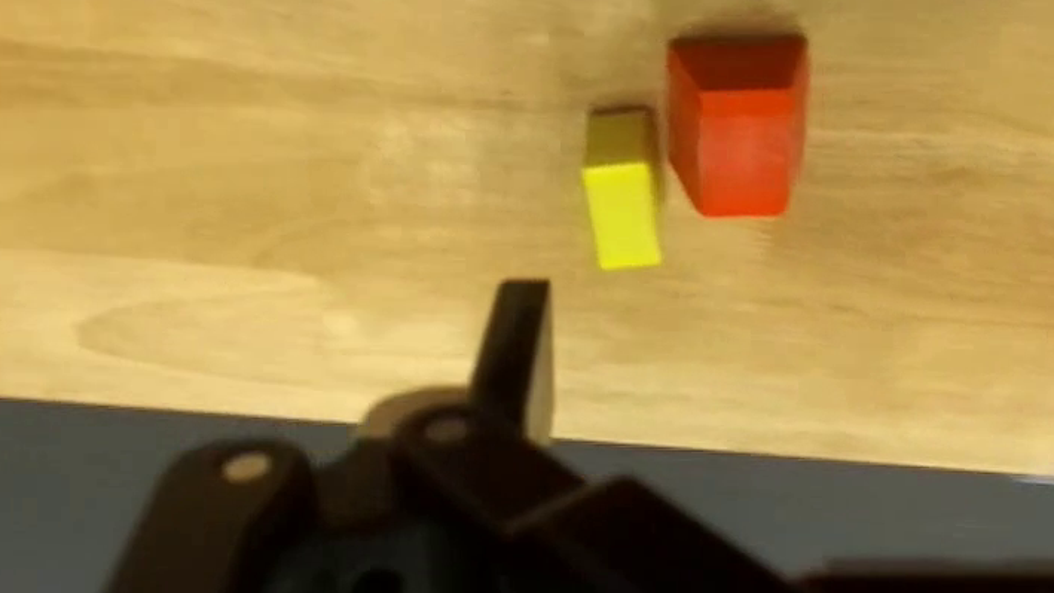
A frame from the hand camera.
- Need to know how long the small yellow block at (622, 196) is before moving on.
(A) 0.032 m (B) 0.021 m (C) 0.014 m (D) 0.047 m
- (D) 0.047 m
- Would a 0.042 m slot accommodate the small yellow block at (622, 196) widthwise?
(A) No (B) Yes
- (B) Yes
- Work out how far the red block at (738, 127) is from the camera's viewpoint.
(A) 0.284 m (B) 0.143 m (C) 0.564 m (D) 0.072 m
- (A) 0.284 m
